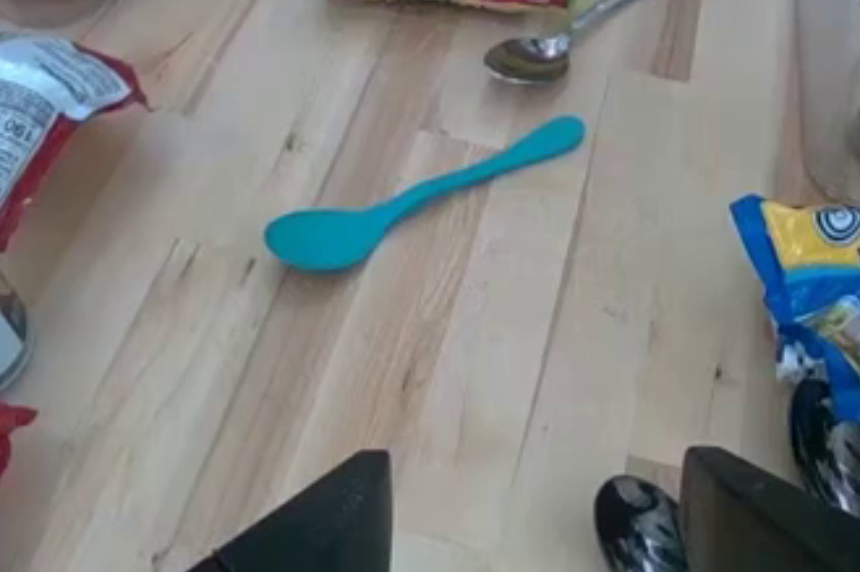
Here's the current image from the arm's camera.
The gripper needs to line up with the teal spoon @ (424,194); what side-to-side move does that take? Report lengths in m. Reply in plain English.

Taken left-right from the claw, the teal spoon @ (424,194) is located 0.034 m left.

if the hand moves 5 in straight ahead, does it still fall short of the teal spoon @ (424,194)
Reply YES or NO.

YES.

